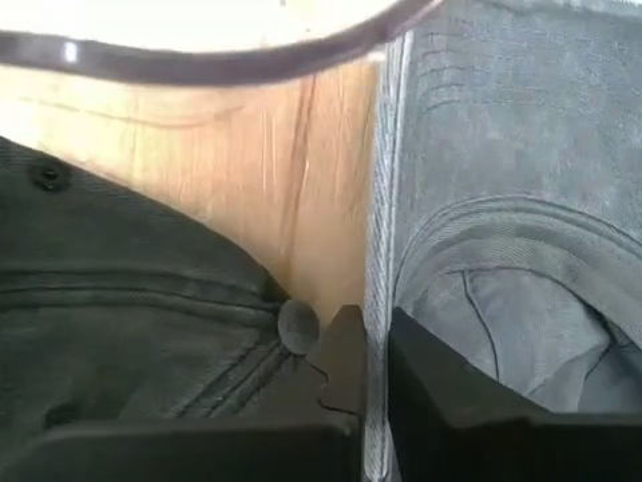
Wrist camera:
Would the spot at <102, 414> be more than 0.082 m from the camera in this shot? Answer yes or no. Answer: yes
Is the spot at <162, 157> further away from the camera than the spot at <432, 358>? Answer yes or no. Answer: yes
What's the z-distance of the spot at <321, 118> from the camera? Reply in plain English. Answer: The estimated depth of the spot at <321, 118> from the camera is 0.144 m.
